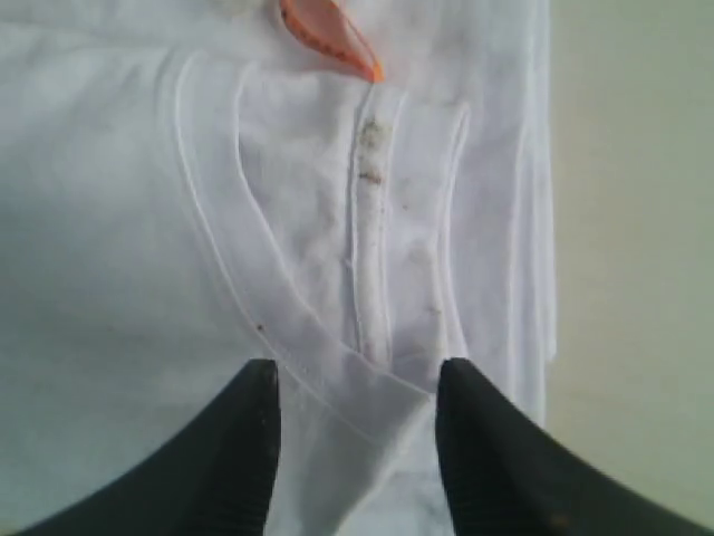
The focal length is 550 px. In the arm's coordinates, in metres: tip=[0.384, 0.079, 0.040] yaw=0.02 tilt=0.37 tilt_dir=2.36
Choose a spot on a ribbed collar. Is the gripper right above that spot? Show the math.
Ribbed collar: at (368, 223)
Going straight down, the gripper lands at: (404, 335)
Gap right in the image ~ -0.013 m
Gap up in the image ~ 0.036 m
Image right, in the arm's axes = (cos(yaw), sin(yaw)) = (cos(0.02), sin(0.02)) = (1.000, 0.020)
Image up, in the arm's axes = (-sin(yaw), cos(yaw)) = (-0.020, 1.000)
Move = gap right * image right + gap up * image up = -0.013 * (1.000, 0.020) + 0.036 * (-0.020, 1.000) = (-0.014, 0.036) m
Goal = tip + move = (0.384, 0.079) + (-0.014, 0.036) = (0.370, 0.115) m
Distance to move = sqrt((-0.014)**2 + 0.036**2) = 0.039 m
Lined up (within 0.02 m)? 0.039 >= 0.02, so no
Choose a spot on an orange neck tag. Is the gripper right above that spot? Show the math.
Orange neck tag: at (326, 34)
Going straight down, the gripper lands at: (404, 335)
Gap right in the image ~ -0.032 m
Gap up in the image ~ 0.100 m
Image right, in the arm's axes = (cos(yaw), sin(yaw)) = (cos(0.02), sin(0.02)) = (1.000, 0.020)
Image up, in the arm's axes = (-sin(yaw), cos(yaw)) = (-0.020, 1.000)
Move = gap right * image right + gap up * image up = -0.032 * (1.000, 0.020) + 0.100 * (-0.020, 1.000) = (-0.034, 0.099) m
Goal = tip + move = (0.384, 0.079) + (-0.034, 0.099) = (0.350, 0.178) m
Distance to move = sqrt((-0.034)**2 + 0.099**2) = 0.105 m
Lined up (within 0.02 m)? 0.105 >= 0.02, so no
